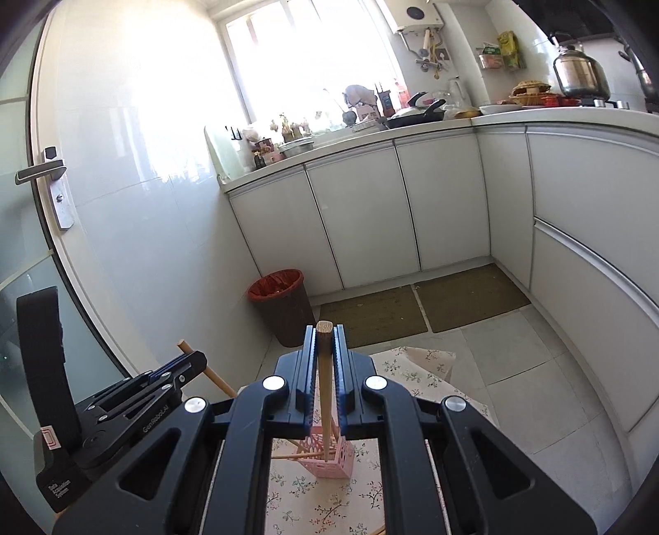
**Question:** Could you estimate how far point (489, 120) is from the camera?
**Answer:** About 688 millimeters.

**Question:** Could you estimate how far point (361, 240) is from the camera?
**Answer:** About 1170 millimeters.

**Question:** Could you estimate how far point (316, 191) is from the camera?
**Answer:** About 1079 millimeters.

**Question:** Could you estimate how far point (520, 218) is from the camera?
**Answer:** About 750 millimeters.

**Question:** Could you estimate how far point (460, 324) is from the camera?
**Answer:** About 924 millimeters.

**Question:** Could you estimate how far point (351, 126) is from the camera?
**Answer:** About 1420 millimeters.

